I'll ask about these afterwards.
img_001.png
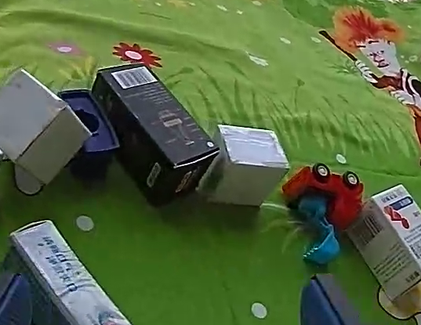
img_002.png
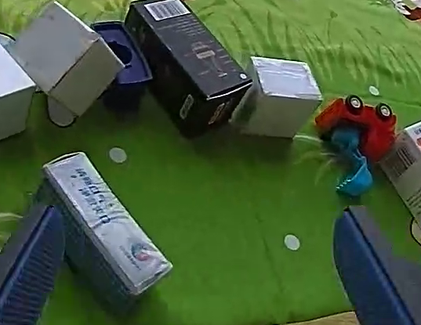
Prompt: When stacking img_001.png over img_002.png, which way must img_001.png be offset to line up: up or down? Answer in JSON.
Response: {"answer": "up"}

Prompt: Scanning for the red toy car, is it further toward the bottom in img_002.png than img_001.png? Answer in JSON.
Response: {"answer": "no"}

